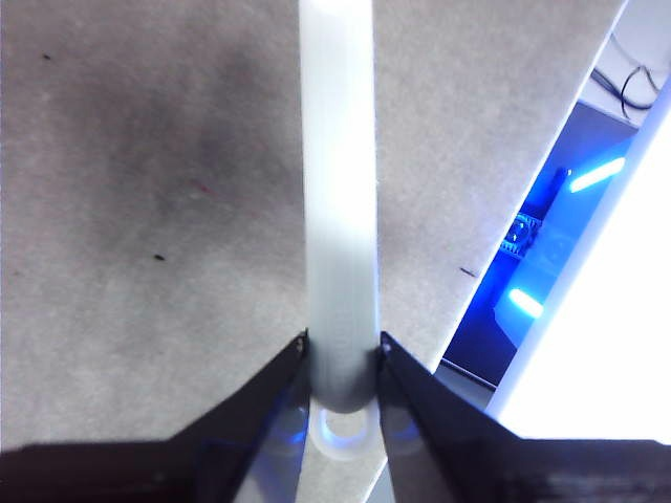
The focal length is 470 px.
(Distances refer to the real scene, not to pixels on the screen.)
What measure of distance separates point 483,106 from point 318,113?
5.83 inches

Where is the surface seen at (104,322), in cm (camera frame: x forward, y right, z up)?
(25.3, -12.6, -3.7)

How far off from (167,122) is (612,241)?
23.4 centimetres

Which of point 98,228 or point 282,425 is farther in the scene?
point 98,228

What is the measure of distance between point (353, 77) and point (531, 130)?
15.2 centimetres

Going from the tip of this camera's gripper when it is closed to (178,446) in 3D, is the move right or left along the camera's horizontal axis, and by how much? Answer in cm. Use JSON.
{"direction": "left", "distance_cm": 2.0}

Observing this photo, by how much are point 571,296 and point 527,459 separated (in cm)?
20.8

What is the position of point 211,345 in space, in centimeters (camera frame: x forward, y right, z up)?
(24.8, -6.9, -4.9)

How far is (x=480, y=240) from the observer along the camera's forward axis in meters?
0.236

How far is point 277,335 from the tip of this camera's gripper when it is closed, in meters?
0.119

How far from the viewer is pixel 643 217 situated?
9.32 inches

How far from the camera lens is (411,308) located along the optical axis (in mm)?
240

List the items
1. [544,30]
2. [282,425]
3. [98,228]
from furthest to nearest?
[98,228] → [544,30] → [282,425]

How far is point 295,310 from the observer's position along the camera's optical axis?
24.4cm

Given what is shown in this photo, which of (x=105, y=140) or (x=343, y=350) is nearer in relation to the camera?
(x=343, y=350)

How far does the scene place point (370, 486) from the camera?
0.803ft

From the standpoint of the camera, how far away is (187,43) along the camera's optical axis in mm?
245

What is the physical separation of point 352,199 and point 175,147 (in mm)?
166

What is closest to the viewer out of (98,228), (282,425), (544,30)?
(282,425)

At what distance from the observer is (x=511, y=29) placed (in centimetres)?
23.3

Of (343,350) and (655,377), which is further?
(655,377)

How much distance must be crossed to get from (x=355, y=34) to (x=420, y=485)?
9.6 centimetres

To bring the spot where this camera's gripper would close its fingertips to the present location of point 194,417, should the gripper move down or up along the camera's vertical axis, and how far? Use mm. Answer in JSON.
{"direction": "down", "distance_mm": 60}

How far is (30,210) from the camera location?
25.5 centimetres

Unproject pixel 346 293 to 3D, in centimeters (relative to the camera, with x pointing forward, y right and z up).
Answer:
(11.5, 0.1, -1.0)

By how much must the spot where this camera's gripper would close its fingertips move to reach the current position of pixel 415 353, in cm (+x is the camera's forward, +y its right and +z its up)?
(10.8, 3.7, -2.4)

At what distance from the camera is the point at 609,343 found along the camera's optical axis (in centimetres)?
23.7
